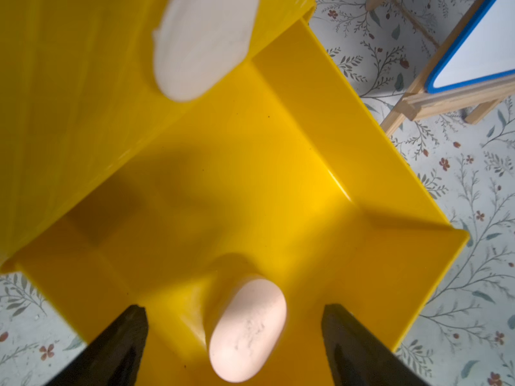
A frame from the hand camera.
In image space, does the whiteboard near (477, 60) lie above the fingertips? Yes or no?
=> Yes
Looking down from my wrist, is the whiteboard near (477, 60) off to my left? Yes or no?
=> No
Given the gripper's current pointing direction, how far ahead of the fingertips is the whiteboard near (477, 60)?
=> 161 mm
